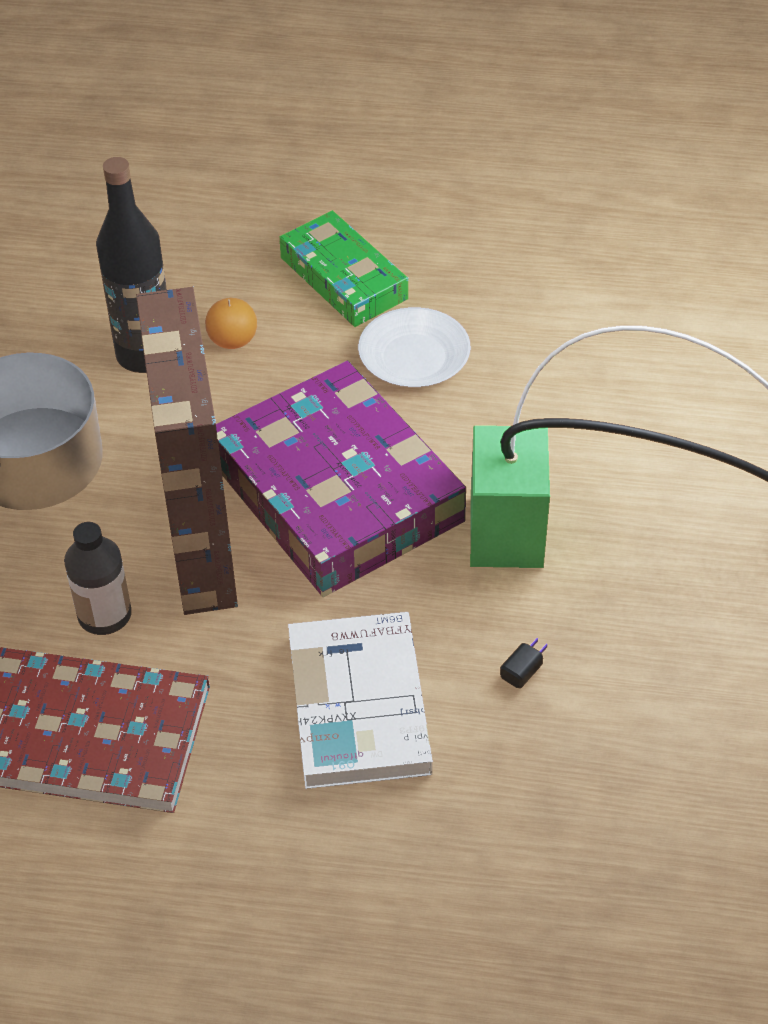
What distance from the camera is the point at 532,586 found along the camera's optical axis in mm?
2051

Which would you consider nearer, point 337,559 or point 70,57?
point 337,559

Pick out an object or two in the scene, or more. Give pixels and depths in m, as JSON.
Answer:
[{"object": "box", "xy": [338, 477], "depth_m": 2.075}, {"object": "book", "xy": [97, 728], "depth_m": 1.907}]

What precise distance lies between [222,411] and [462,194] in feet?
1.674

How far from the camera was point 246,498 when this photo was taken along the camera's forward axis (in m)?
2.120

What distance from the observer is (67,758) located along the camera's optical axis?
188.4 cm

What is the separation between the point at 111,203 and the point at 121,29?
754mm

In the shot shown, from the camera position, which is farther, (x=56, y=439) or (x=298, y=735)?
(x=56, y=439)

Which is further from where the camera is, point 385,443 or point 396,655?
point 385,443

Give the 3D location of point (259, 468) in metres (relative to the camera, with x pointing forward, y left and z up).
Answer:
(2.085, 0.144, 0.050)

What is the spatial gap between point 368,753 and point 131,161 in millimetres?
1056

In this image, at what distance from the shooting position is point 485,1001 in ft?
5.673

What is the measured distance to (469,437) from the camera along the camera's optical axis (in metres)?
2.199

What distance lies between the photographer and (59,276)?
2392 millimetres

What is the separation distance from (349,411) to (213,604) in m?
0.294

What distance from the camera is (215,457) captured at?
72.44 inches

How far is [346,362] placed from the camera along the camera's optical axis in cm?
219.4

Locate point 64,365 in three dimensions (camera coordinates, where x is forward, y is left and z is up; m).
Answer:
(2.163, 0.383, 0.176)
